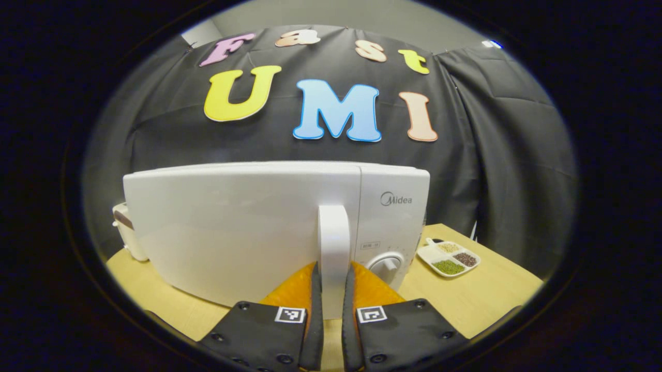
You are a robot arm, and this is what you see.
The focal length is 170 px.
**Question:** Checking: how far is the microwave at (x=243, y=228) from the spot at pixel (x=466, y=186)?
a. 248.8 centimetres
b. 98.7 centimetres
c. 156.7 centimetres
**Answer:** b. 98.7 centimetres

**Question:** How far into the scene is the microwave at (x=243, y=228), counting from the camera?
a. 22.9 centimetres
b. 40.3 centimetres
c. 13.0 centimetres
**Answer:** c. 13.0 centimetres

**Question:** How far back is the spot at pixel (x=466, y=186) relative to the spot at pixel (x=232, y=179), as seen by the camera?
a. 55.2 centimetres
b. 111.1 centimetres
**Answer:** a. 55.2 centimetres

**Question:** which one is more distant the spot at pixel (x=198, y=248) or the spot at pixel (x=296, y=311)
a. the spot at pixel (x=198, y=248)
b. the spot at pixel (x=296, y=311)
**Answer:** a. the spot at pixel (x=198, y=248)

